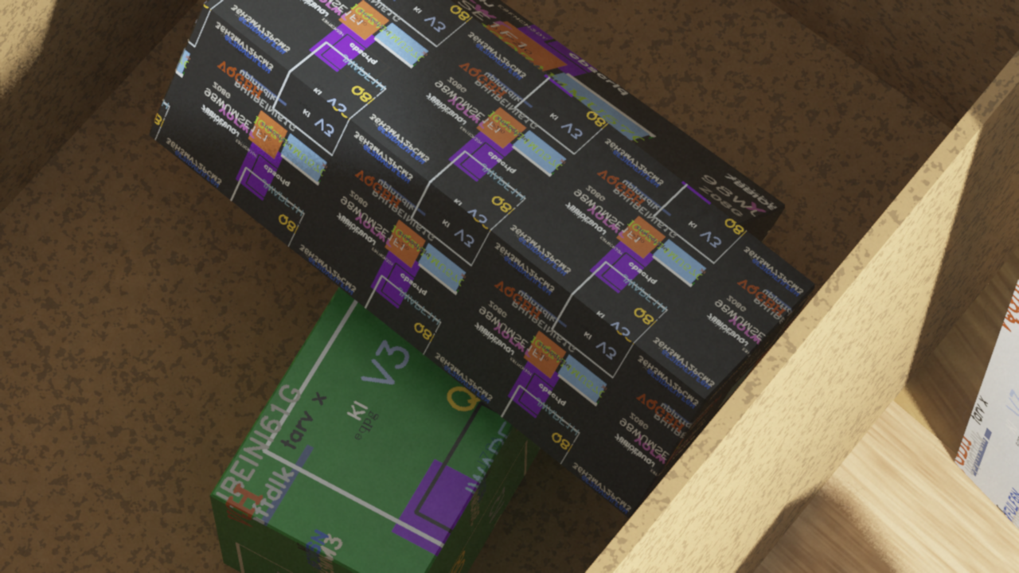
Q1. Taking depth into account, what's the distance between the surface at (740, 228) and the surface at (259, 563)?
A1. 0.2 meters

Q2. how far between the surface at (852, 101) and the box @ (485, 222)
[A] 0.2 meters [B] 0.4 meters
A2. [A]

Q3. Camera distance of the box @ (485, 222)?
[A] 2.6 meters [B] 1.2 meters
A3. [B]

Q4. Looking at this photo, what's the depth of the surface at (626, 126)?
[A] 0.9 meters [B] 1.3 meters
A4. [B]

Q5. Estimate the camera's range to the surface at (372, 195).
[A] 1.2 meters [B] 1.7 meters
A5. [A]

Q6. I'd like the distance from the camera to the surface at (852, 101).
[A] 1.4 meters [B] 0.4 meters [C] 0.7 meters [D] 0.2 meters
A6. [A]

